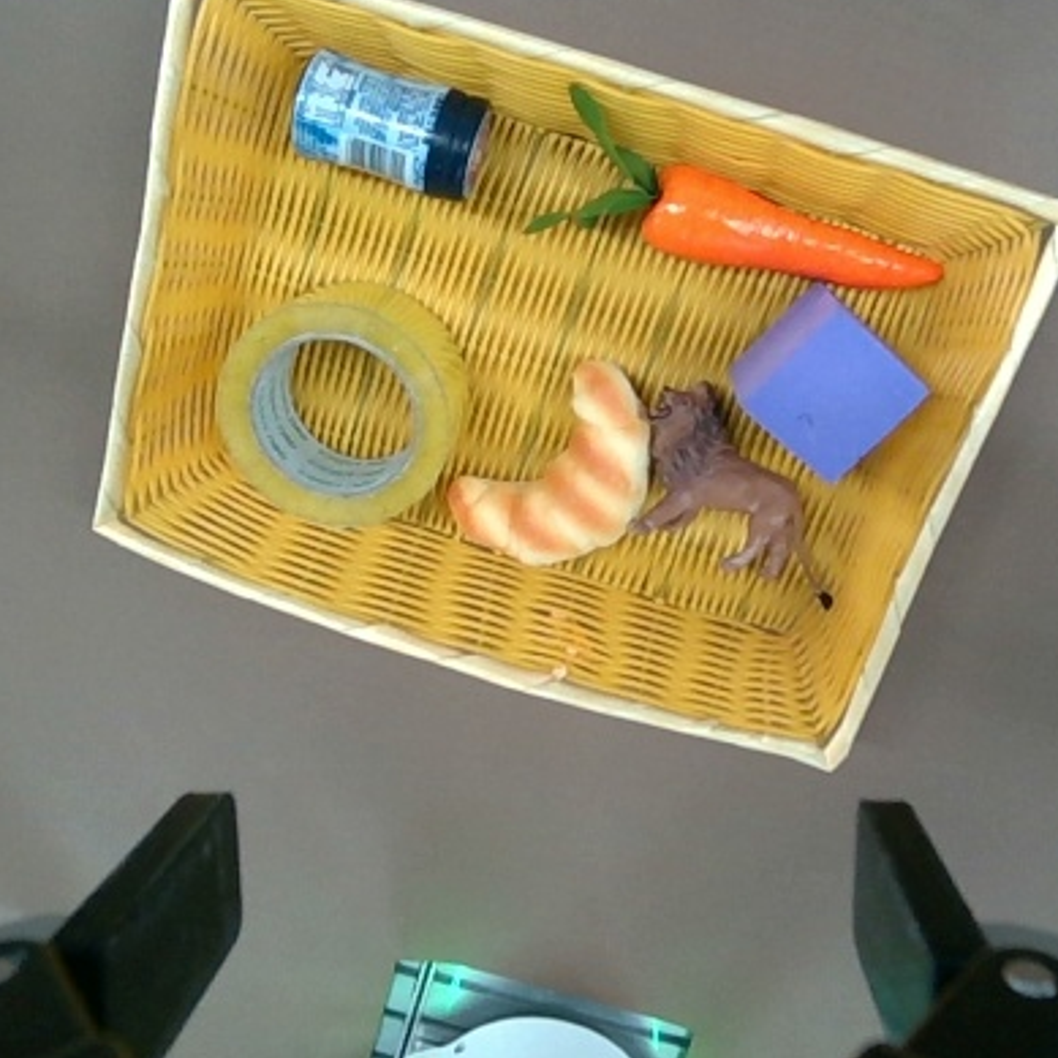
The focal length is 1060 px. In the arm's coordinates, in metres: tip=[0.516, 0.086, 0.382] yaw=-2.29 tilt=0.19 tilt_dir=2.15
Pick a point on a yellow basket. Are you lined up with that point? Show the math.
Yellow basket: pixel (648, 635)
Spot straight below the gripper: (636, 337)
Error right in the image: about 0.007 m
Error up in the image: about -0.155 m
Image right, in the arm's axes = (cos(yaw), sin(yaw)) = (cos(-2.29), sin(-2.29)) = (-0.659, -0.752)
Image up, in the arm's axes = (-sin(yaw), cos(yaw)) = (0.752, -0.659)
Move = error right * image right + error up * image up = 0.007 * (-0.659, -0.752) + (-0.155) * (0.752, -0.659) = (-0.121, 0.097) m
Goal = tip + move = (0.516, 0.086) + (-0.121, 0.097) = (0.395, 0.183) m
Length of the move = sqrt((-0.121)^2 + 0.097^2) = 0.155 m
Lined up (within 0.02 m)? 0.155 >= 0.02, so no
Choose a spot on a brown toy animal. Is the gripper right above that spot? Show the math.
Brown toy animal: pixel (708, 477)
Spot straight below the gripper: (636, 337)
Error right in the image: about 0.036 m
Error up in the image: about -0.064 m
Image right, in the arm's axes = (cos(yaw), sin(yaw)) = (cos(-2.29), sin(-2.29)) = (-0.659, -0.752)
Image up, in the arm's axes = (-sin(yaw), cos(yaw)) = (0.752, -0.659)
Move = error right * image right + error up * image up = 0.036 * (-0.659, -0.752) + (-0.064) * (0.752, -0.659) = (-0.072, 0.015) m
Goal = tip + move = (0.516, 0.086) + (-0.072, 0.015) = (0.444, 0.101) m
Length of the move = sqrt((-0.072)^2 + 0.015^2) = 0.074 m
Lined up (within 0.02 m)? 0.074 >= 0.02, so no
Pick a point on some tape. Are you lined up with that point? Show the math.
Tape: pixel (327, 485)
Spot straight below the gripper: (636, 337)
Error right in the image: about -0.151 m
Error up in the image: about -0.066 m
Image right, in the arm's axes = (cos(yaw), sin(yaw)) = (cos(-2.29), sin(-2.29)) = (-0.659, -0.752)
Image up, in the arm's axes = (-sin(yaw), cos(yaw)) = (0.752, -0.659)
Move = error right * image right + error up * image up = -0.151 * (-0.659, -0.752) + (-0.066) * (0.752, -0.659) = (0.050, 0.157) m
Goal = tip + move = (0.516, 0.086) + (0.050, 0.157) = (0.566, 0.243) m
Length of the move = sqrt(0.050^2 + 0.157^2) = 0.165 m
Lined up (within 0.02 m)? 0.165 >= 0.02, so no
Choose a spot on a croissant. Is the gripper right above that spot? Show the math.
Croissant: pixel (569, 512)
Spot straight below the gripper: (636, 337)
Error right in the image: about -0.032 m
Error up in the image: about -0.081 m
Image right, in the arm's axes = (cos(yaw), sin(yaw)) = (cos(-2.29), sin(-2.29)) = (-0.659, -0.752)
Image up, in the arm's axes = (-sin(yaw), cos(yaw)) = (0.752, -0.659)
Move = error right * image right + error up * image up = -0.032 * (-0.659, -0.752) + (-0.081) * (0.752, -0.659) = (-0.040, 0.077) m
Goal = tip + move = (0.516, 0.086) + (-0.040, 0.077) = (0.476, 0.163) m
Length of the move = sqrt((-0.040)^2 + 0.077^2) = 0.087 m
Lined up (within 0.02 m)? 0.087 >= 0.02, so no
